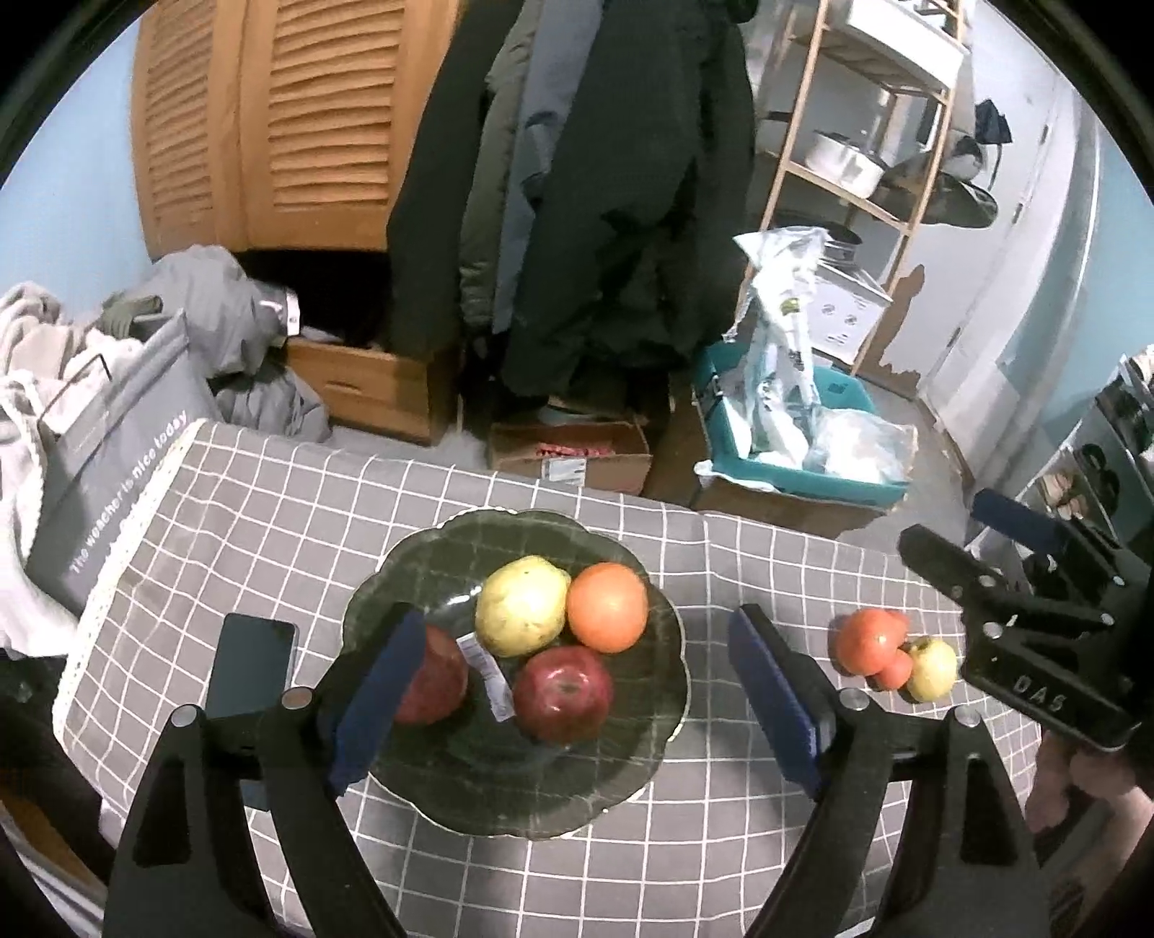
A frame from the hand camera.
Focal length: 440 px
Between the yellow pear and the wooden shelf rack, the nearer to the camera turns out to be the yellow pear.
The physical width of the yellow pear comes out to 62 mm.
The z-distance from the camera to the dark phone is 261 mm.
